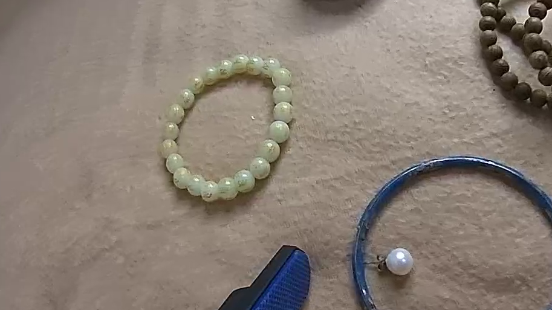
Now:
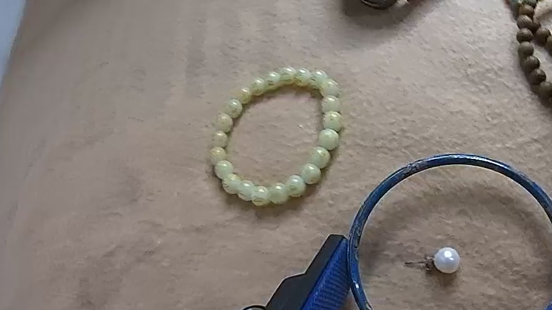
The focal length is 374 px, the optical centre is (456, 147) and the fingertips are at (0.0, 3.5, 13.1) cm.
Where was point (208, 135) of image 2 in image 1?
[160, 126]
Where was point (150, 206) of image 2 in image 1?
[105, 200]
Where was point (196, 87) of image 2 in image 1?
[152, 74]
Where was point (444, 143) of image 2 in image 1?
[398, 137]
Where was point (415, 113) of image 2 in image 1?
[368, 105]
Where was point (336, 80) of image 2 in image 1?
[289, 69]
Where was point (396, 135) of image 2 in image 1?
[349, 127]
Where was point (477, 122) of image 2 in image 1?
[434, 115]
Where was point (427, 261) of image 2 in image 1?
[379, 262]
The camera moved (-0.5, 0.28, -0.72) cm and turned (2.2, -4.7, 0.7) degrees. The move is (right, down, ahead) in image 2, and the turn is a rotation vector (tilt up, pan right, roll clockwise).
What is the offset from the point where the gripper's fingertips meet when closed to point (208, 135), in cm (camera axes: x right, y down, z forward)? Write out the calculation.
Same point in image 1: (160, 126)
Lens distortion: too large to triangulate
Estimated depth ≈ 13.7 cm
Right of the camera ≈ -10.8 cm
Down from the camera ≈ -0.5 cm
From the fingertips = (right, down, depth) - fingertips = (-10.8, -0.5, 13.7) - (0.0, 3.5, 13.1) = (-10.8, -4.0, 0.6) cm
Would closing now pinch that exact spot? no
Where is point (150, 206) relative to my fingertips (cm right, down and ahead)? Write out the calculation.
Same point in image 1: (105, 200)
Lens distortion: too large to triangulate
Estimated depth ≈ 12.3 cm
Right of the camera ≈ -13.6 cm
Down from the camera ≈ 2.6 cm
From the fingertips = (right, down, depth) - fingertips = (-13.6, 2.6, 12.3) - (0.0, 3.5, 13.1) = (-13.6, -0.9, -0.8) cm
Would closing now pinch that exact spot? no
